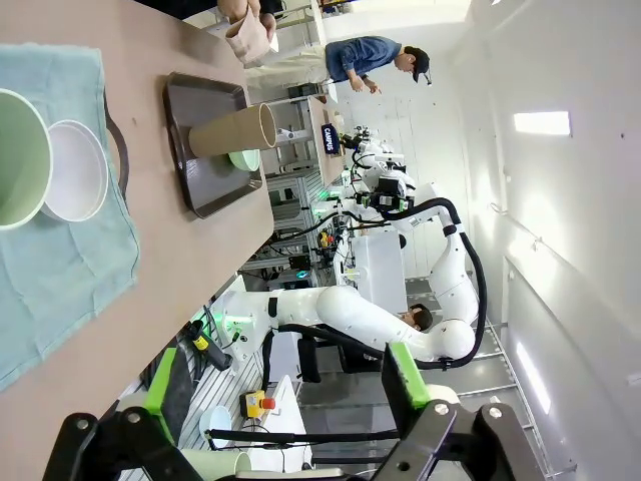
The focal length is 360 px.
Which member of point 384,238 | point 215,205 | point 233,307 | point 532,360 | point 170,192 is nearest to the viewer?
point 170,192

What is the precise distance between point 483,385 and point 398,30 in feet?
13.98

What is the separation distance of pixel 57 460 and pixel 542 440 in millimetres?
3931

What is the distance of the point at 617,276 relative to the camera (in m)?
1.75

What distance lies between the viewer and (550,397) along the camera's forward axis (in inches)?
105.86

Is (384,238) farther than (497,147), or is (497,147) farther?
(497,147)

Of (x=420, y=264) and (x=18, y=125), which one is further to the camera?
(x=420, y=264)

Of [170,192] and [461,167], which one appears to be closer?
[170,192]

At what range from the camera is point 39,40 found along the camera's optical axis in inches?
12.08

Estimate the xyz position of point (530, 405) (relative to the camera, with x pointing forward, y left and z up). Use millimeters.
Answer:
(3054, -2251, -1628)

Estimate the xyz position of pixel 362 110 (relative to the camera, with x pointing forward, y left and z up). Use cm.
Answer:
(446.8, -63.6, 178.2)

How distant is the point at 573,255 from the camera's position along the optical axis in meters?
2.33

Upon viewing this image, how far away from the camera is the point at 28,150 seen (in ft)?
0.62

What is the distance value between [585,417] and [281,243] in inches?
110.93

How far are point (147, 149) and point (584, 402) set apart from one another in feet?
10.43

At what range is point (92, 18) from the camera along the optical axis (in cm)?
39.8

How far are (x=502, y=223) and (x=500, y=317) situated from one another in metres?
1.17

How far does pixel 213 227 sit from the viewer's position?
76.3 cm

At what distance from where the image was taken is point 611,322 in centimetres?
181.9

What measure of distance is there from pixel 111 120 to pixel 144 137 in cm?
11.7

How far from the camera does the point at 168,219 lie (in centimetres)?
60.0

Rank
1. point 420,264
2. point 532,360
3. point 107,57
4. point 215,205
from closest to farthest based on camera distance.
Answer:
point 107,57 < point 215,205 < point 532,360 < point 420,264

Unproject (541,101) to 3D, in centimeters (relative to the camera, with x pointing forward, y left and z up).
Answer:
(243.4, -189.5, 121.5)
